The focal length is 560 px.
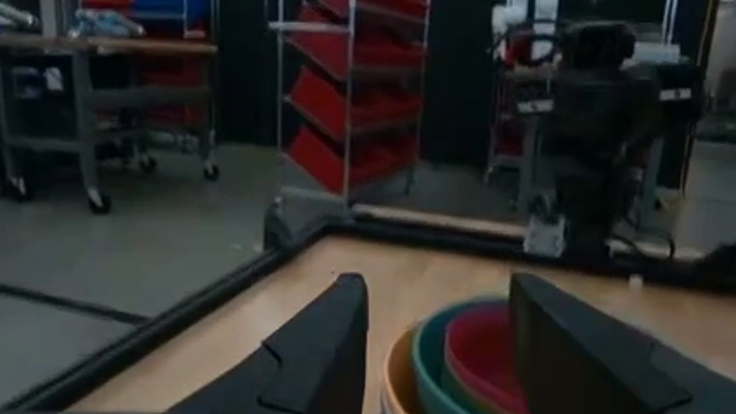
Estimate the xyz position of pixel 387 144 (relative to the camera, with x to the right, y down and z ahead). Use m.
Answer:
(0.118, -0.378, 3.402)

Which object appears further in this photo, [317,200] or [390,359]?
[317,200]

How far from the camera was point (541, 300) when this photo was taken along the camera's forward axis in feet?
0.301

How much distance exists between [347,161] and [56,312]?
4.997ft

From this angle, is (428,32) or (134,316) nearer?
(134,316)

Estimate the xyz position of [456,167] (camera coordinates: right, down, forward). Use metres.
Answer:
(0.658, -0.296, 4.141)

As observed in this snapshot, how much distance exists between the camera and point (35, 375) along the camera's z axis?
5.584 feet

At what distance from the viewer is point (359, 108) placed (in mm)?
3043

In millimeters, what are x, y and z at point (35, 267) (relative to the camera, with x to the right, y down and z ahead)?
(-1423, 260, 2456)

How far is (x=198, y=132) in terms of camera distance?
13.276ft

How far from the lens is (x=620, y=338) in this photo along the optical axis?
3.01 inches

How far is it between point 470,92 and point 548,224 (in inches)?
127.57

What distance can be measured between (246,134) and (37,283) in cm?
275.6

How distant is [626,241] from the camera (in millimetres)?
748

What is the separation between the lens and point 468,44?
380.9cm

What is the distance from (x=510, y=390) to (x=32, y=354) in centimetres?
190.6

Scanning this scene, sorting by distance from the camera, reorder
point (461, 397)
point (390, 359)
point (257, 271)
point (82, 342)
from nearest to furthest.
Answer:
point (461, 397) < point (390, 359) < point (257, 271) < point (82, 342)

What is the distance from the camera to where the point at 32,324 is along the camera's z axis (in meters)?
1.984

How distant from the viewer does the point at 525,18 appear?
2.557 m

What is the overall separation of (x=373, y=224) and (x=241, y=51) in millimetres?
4195

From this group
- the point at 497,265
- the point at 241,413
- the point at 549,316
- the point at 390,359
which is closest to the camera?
the point at 241,413

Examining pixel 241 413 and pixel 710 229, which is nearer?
pixel 241 413

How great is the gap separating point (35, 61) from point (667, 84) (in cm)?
380.6
